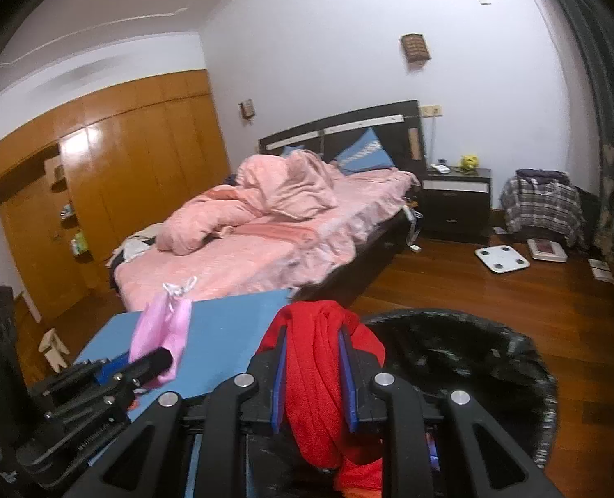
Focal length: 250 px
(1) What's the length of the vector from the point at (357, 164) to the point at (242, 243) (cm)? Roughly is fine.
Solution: Close to 120 centimetres.
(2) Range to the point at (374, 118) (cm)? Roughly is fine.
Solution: The point at (374, 118) sits about 186 centimetres away.
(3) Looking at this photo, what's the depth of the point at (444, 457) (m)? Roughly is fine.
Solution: Its depth is about 0.05 metres.
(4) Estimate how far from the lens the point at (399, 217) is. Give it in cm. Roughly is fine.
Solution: 147 centimetres.
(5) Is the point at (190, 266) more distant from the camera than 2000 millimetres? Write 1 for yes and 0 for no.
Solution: 0
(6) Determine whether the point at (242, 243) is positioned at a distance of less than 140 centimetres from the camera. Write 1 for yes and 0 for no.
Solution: 1
